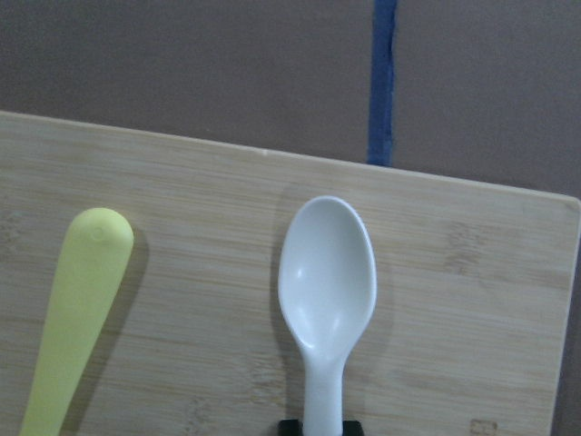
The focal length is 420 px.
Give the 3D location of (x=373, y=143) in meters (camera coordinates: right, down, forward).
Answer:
(0.037, -0.034, 0.188)

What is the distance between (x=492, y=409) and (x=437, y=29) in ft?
0.560

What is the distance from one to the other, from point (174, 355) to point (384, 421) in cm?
9.5

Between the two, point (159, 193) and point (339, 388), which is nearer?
point (339, 388)

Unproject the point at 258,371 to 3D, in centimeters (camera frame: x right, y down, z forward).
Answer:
(-1.4, 6.5, 18.1)

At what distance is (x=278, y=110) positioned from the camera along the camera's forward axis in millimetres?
188

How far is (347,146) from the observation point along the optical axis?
7.39 inches

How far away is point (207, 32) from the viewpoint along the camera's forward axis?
0.610 feet

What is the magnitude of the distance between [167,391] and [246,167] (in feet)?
0.334

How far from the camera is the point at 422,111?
190mm

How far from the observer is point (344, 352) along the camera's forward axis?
158mm

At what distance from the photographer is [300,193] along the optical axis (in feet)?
0.598

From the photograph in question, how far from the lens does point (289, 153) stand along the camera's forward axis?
183 millimetres

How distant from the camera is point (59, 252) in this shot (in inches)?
7.05

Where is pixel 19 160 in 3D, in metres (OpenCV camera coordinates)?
(-0.115, -0.025, 0.178)

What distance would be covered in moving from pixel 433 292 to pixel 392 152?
0.211 ft

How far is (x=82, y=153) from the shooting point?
179 mm

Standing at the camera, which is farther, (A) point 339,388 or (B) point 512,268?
(B) point 512,268

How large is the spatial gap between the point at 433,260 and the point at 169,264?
114 mm

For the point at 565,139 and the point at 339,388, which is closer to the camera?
the point at 339,388

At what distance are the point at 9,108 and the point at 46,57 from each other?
2.8cm
